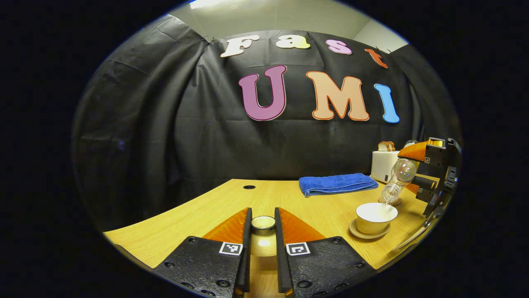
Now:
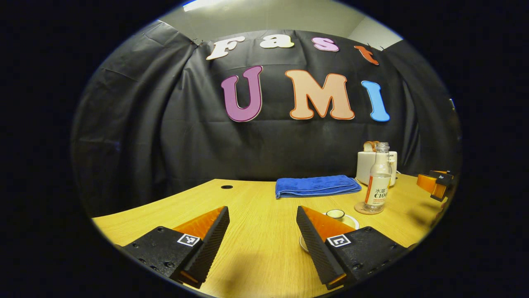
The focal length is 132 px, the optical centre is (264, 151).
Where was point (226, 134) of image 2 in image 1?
[245, 133]
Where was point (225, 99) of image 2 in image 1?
[243, 98]
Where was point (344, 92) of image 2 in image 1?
[360, 94]
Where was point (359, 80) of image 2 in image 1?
[372, 83]
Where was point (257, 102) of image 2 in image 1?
[280, 102]
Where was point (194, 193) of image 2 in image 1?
[218, 194]
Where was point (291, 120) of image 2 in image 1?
[312, 120]
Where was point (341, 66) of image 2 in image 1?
[355, 68]
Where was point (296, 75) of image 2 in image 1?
[316, 76]
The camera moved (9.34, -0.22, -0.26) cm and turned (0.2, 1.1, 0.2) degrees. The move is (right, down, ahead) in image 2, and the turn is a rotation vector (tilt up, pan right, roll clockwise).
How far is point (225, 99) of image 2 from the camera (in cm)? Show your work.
Match in image 1: (243, 98)
Lens distortion: too large to triangulate
Depth: about 67.4 cm
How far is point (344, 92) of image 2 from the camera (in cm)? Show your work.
Match in image 1: (360, 94)
Lens distortion: too large to triangulate
Depth: about 53.1 cm
